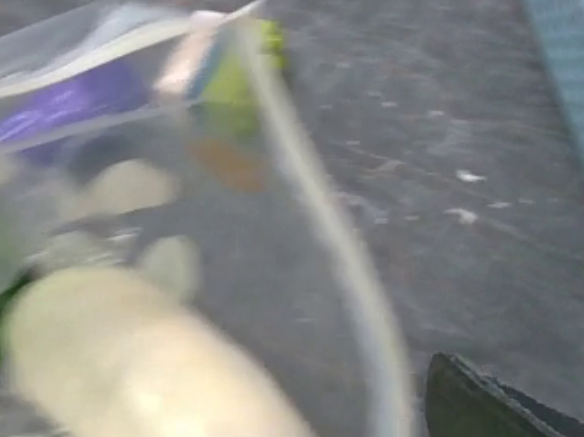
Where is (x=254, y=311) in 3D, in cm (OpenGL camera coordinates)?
(-1.8, -4.5, -36.5)

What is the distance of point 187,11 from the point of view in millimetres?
499

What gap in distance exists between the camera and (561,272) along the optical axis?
37.2 cm

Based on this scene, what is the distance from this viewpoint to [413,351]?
355 millimetres

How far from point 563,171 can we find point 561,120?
1.33 inches

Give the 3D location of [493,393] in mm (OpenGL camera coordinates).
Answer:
(30, -27, -118)

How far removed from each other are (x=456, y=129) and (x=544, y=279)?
9.9cm

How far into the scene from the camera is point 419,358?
35.2cm

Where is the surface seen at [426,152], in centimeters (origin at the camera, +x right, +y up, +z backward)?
(7.0, 3.4, -41.9)

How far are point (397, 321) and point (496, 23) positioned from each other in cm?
20.3

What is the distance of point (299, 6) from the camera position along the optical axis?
1.611ft

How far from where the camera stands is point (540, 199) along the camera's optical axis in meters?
0.396

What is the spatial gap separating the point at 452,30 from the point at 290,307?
8.05 inches

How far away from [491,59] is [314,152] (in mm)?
116

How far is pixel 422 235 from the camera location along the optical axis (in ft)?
1.279

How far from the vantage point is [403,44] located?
46.5cm

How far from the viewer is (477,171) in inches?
16.10
